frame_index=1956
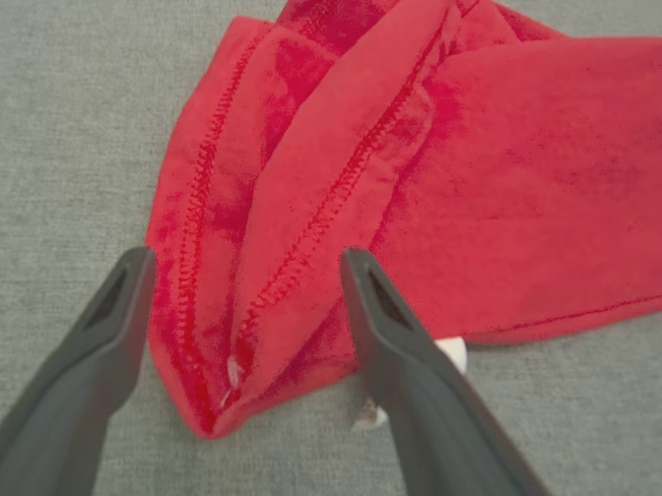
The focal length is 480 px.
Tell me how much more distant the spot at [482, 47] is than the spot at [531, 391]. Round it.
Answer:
It's 4 cm farther away.
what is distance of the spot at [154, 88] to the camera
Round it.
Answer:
Estimated at 18 cm.
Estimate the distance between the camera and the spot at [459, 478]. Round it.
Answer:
7 cm, roughly.
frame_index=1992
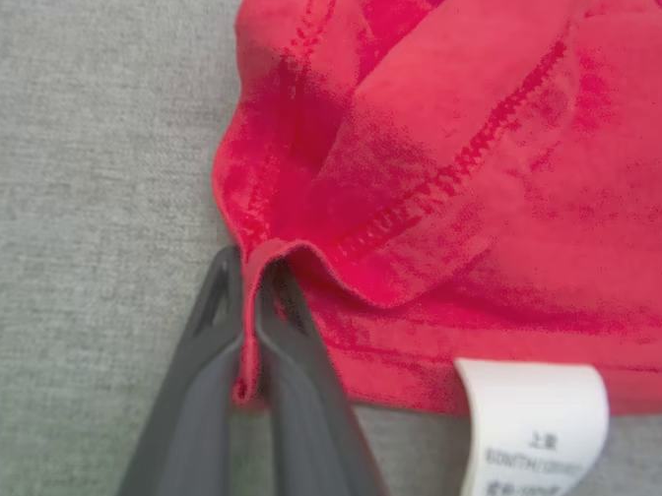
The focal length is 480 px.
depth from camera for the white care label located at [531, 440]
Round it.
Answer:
I'd say 9 cm.
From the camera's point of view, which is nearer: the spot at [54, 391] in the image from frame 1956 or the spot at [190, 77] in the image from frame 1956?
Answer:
The spot at [54, 391] in the image from frame 1956 is in front.
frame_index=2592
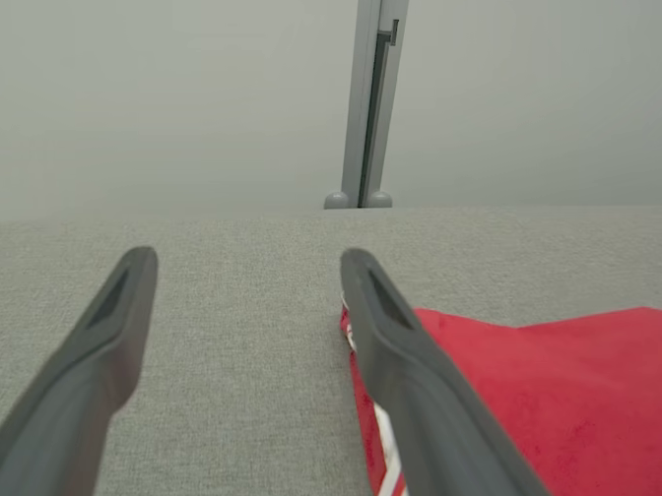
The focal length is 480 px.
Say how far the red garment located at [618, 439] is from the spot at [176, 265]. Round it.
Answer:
The distance is about 30 cm.
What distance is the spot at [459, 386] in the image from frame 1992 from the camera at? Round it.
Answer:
It's roughly 10 cm from the lens.
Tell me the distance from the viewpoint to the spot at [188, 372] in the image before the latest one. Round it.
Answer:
About 7 cm.
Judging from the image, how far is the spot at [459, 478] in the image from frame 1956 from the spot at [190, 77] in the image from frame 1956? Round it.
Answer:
I get 17 cm.
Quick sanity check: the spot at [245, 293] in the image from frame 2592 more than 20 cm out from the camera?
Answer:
yes
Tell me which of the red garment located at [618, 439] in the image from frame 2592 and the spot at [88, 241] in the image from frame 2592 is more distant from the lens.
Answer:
The spot at [88, 241] in the image from frame 2592 sits farther back.
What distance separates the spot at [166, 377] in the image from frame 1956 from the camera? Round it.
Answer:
The depth is 12 cm.
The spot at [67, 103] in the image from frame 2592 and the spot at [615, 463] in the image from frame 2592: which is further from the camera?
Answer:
That would be the spot at [67, 103] in the image from frame 2592.
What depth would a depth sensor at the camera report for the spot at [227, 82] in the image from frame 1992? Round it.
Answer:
13 cm from the camera.
